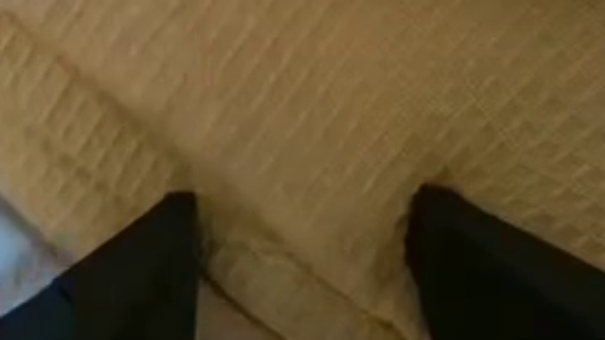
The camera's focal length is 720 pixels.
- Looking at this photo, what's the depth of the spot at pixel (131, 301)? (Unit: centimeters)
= 7.0
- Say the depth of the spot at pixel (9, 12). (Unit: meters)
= 0.113
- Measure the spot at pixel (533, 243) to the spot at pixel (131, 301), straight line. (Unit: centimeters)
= 4.8
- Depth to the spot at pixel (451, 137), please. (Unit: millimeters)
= 103
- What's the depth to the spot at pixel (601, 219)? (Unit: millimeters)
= 96
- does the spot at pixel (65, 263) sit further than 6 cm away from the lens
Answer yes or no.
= yes
